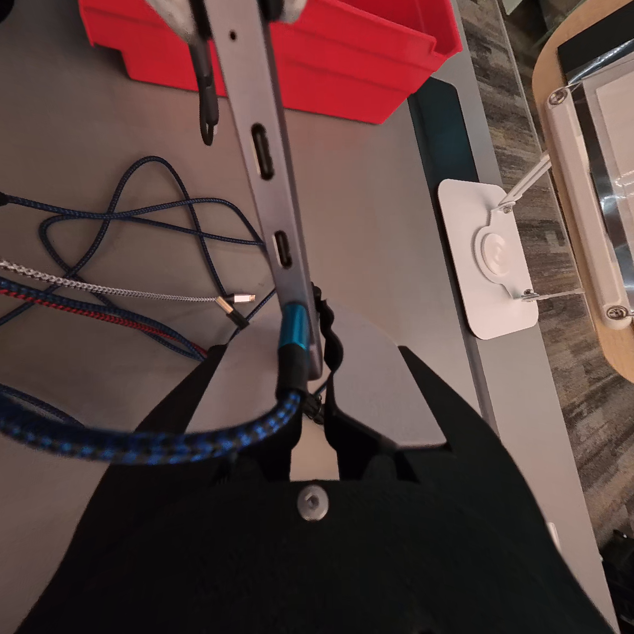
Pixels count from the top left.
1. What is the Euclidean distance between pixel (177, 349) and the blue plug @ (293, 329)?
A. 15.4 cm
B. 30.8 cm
A.
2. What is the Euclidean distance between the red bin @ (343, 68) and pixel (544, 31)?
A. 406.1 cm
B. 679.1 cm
A.
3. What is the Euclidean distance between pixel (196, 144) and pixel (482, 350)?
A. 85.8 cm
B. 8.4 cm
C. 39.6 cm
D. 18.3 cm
C.
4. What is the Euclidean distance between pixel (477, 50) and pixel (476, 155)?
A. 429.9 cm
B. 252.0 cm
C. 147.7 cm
B.
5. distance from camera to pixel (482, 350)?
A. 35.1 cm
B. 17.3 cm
A.
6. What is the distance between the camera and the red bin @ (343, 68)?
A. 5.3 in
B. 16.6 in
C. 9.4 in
C.
